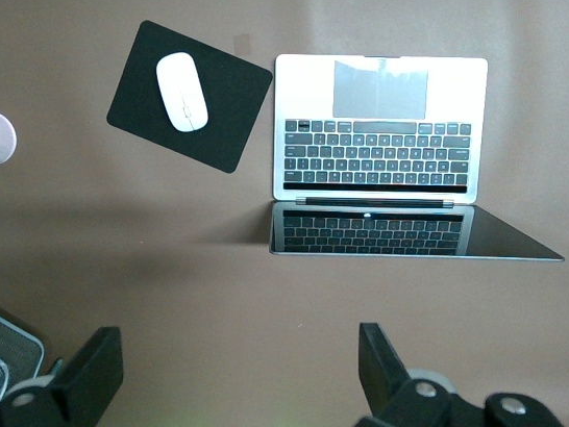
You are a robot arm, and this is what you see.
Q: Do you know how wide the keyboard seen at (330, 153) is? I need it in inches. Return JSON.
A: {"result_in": 4.0}
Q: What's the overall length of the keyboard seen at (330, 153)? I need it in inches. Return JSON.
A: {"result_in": 10.6}
